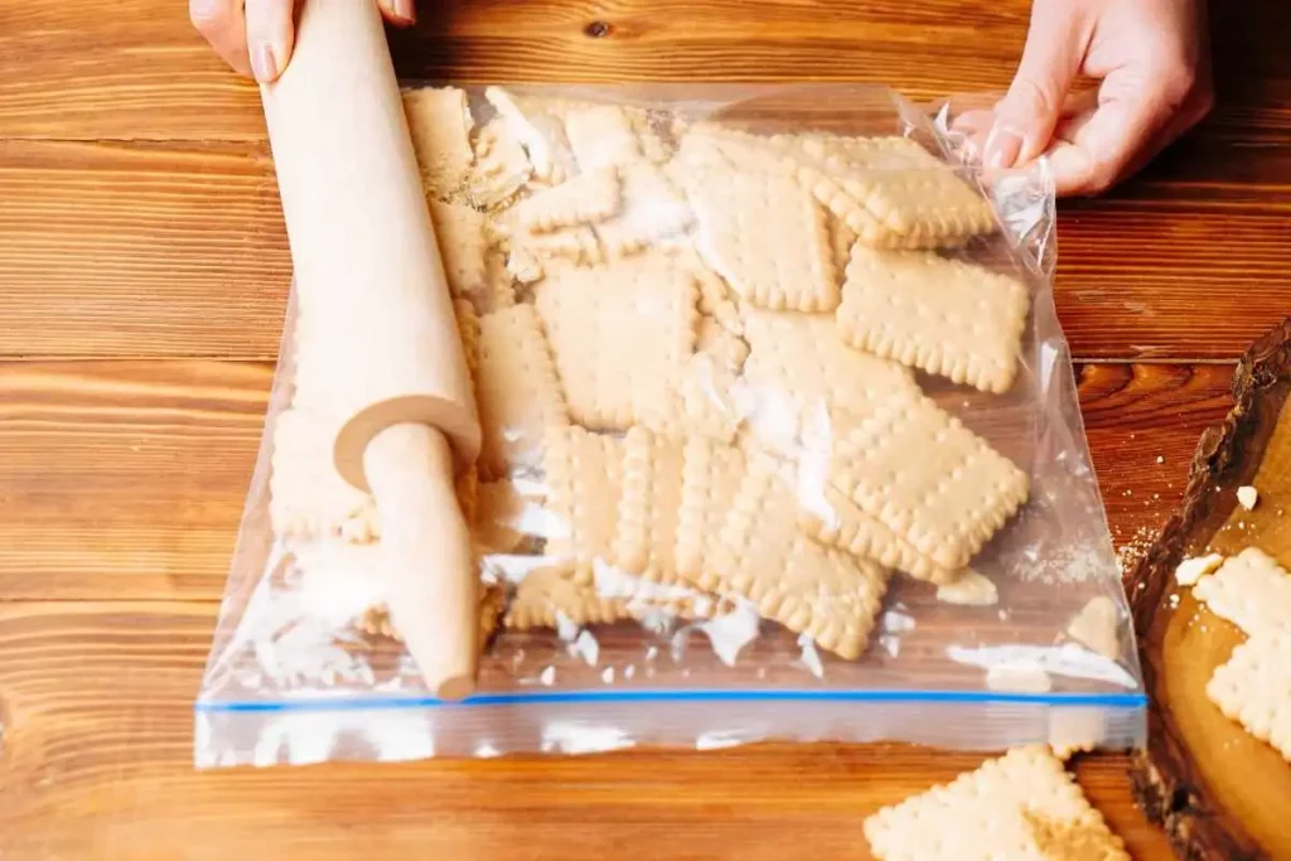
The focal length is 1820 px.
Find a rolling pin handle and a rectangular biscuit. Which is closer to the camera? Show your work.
Rolling pin handle: pixel (428, 555), depth: about 48.7 cm
Rectangular biscuit: pixel (895, 196), depth: about 58.4 cm
Depths: 48.7 < 58.4
Answer: rolling pin handle
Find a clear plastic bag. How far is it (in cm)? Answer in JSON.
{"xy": [711, 460], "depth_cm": 53.5}
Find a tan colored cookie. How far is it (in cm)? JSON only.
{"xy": [792, 566], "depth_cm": 52.3}
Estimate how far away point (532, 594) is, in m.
0.519
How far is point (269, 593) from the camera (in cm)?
52.5
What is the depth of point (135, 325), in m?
0.595
